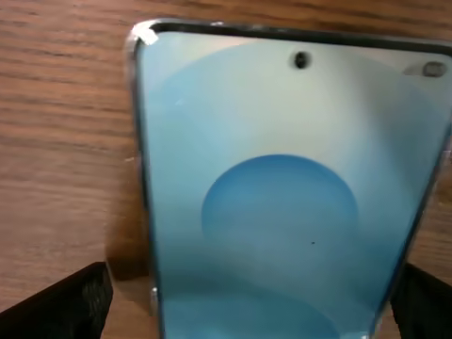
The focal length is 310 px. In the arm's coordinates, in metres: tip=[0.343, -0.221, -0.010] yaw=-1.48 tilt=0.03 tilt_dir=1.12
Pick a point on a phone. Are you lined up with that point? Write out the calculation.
Phone: at (298, 121)
Where the gripper would land: (251, 278)
Gap right in the image ≈ 0.010 m
Gap up in the image ≈ 0.052 m
Image right, in the arm's axes = (cos(yaw), sin(yaw)) = (cos(-1.48), sin(-1.48)) = (0.091, -0.996)
Image up, in the arm's axes = (-sin(yaw), cos(yaw)) = (0.996, 0.091)
Move = gap right × image right + gap up × image up = 0.010 × (0.091, -0.996) + 0.052 × (0.996, 0.091) = (0.053, -0.005) m
Target = tip + move = (0.343, -0.221) + (0.053, -0.005) = (0.396, -0.226) m
Distance to move = √(0.053² + (-0.005)²) = 0.053 m
Lined up (within 0.02 m)? 0.053 ≥ 0.02, so no
